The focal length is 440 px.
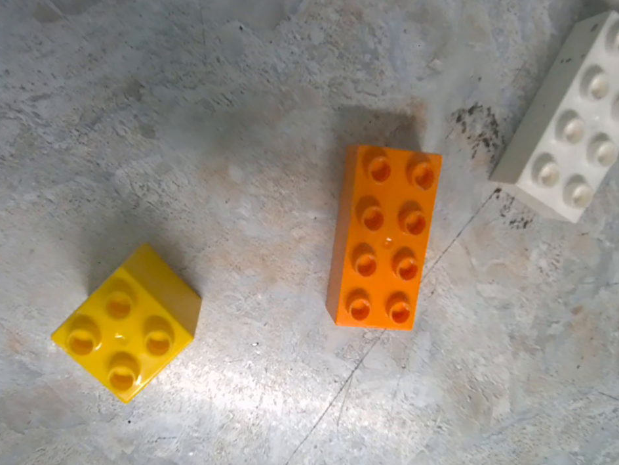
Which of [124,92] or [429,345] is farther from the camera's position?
[429,345]

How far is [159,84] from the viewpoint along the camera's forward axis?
0.162 metres

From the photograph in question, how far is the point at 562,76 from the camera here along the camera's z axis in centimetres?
17.6

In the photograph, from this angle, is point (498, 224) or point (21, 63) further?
point (498, 224)

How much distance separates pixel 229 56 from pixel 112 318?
9.5 centimetres

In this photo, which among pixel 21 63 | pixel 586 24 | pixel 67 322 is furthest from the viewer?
pixel 586 24

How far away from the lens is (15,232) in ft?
0.530

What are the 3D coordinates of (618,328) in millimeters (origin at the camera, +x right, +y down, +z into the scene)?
(148, 44, 213)

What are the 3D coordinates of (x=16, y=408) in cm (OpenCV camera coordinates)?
(-12.0, 6.8, 17.2)

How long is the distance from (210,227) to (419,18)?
0.108m

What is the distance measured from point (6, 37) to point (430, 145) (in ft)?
0.511

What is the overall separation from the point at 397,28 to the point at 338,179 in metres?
0.056

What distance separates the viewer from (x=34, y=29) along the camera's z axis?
153 millimetres

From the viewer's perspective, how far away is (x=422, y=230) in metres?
0.164

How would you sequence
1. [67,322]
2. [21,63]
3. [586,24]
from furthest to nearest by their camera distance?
[586,24], [21,63], [67,322]

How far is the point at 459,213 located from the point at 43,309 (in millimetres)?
172

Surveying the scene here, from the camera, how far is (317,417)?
0.638 feet

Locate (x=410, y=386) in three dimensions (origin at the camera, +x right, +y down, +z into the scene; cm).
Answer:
(4.6, 6.7, 20.0)

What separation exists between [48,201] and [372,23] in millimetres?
134

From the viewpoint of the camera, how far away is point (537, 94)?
0.188m

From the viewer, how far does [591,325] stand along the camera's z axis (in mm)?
210

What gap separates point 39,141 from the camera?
159mm

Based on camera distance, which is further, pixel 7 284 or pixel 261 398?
pixel 261 398
